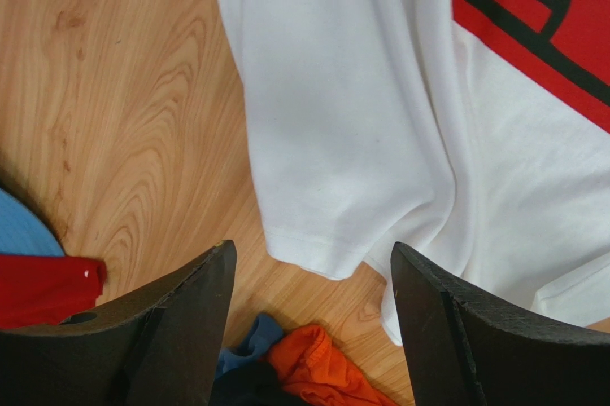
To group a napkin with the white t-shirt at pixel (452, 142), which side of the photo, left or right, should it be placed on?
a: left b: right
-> b
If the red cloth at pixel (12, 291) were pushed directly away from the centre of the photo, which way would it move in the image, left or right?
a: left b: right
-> a
